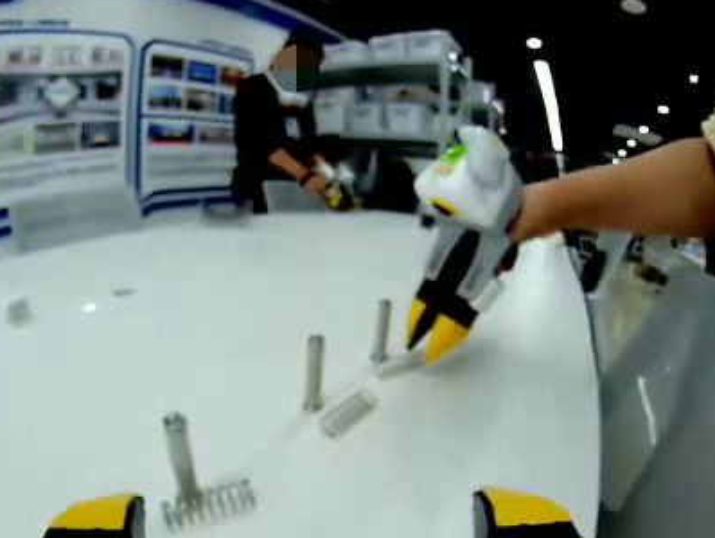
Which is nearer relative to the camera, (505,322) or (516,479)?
(516,479)

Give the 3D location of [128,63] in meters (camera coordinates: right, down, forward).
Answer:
(-1.301, -1.304, 1.757)

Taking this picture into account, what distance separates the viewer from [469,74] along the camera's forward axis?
2445 mm

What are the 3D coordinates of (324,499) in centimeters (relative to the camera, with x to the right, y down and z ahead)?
(-1.5, 12.7, 18.4)

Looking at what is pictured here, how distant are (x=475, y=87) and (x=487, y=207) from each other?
9.609 ft

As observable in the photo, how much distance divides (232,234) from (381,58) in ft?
6.60

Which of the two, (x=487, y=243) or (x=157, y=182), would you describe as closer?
(x=487, y=243)

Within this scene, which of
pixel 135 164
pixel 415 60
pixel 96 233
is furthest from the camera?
pixel 415 60

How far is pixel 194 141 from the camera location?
2.32m

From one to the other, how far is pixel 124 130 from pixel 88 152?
26.7 centimetres

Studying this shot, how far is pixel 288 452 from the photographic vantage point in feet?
0.72

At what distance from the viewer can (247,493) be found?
0.583 feet

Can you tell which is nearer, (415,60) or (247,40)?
(415,60)

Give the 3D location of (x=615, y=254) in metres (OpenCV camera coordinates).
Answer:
(0.862, -0.077, 1.058)

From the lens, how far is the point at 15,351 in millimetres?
275

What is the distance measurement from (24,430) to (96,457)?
7.5cm

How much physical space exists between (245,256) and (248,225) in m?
0.44

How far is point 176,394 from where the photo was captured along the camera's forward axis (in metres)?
0.26

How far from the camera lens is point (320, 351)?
0.26 metres

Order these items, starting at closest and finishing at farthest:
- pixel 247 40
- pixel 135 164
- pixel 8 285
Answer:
1. pixel 8 285
2. pixel 135 164
3. pixel 247 40

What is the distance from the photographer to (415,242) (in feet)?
3.53

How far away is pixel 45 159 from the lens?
1476 mm

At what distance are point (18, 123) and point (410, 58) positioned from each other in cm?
236.3
